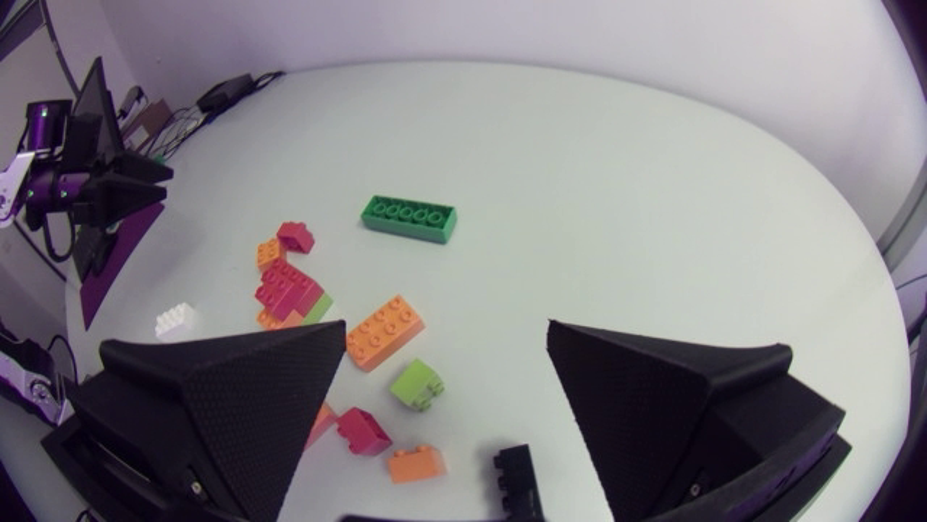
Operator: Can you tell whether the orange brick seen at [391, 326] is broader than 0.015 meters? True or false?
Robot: True.
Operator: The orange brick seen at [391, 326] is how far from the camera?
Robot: Somewhere near 25.4 centimeters.
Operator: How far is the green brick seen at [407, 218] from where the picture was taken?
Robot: I'd say 32.4 centimeters.
